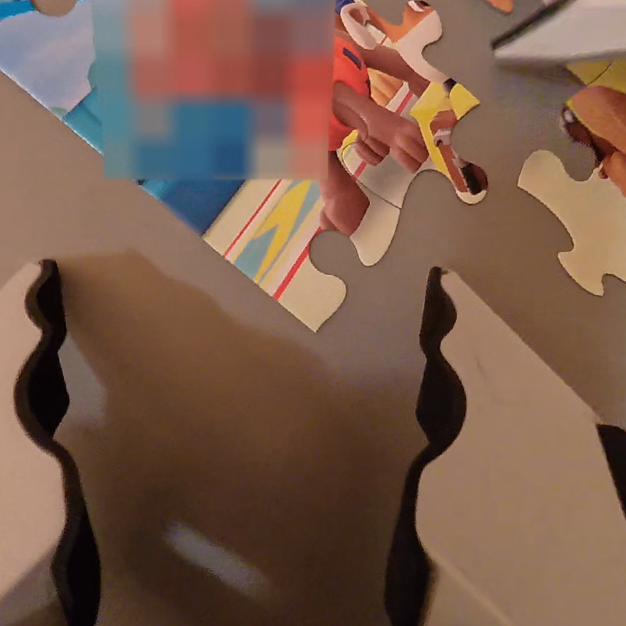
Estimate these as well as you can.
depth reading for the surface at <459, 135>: 191 mm
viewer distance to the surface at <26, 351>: 98 mm
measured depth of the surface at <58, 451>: 82 mm
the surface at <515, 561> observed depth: 72 mm
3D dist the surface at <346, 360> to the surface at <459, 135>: 76 mm
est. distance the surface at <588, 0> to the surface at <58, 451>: 160 mm
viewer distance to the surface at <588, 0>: 162 mm
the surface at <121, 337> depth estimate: 149 mm
